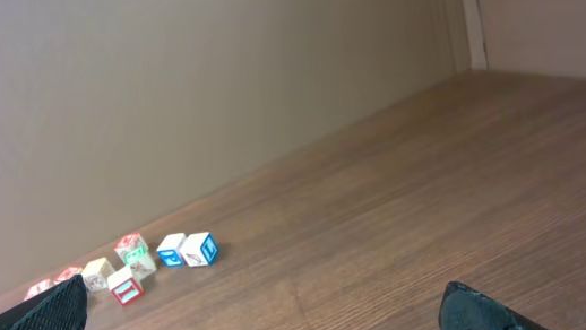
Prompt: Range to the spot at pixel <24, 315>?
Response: Approx. 0.07 m.

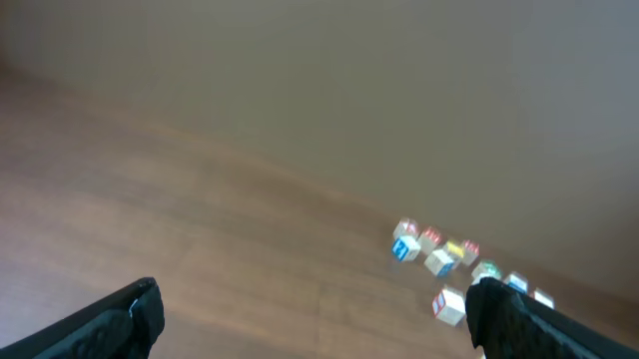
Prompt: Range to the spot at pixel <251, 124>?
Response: Approx. 0.61 m.

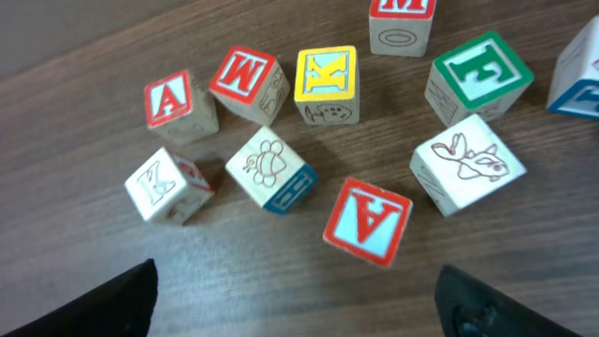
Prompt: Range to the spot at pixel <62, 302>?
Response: Approx. 0.19 m.

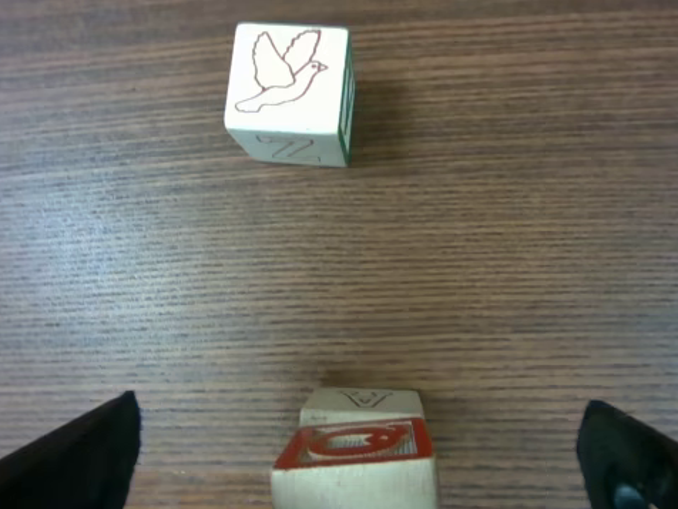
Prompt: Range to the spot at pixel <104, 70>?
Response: Approx. 0.16 m.

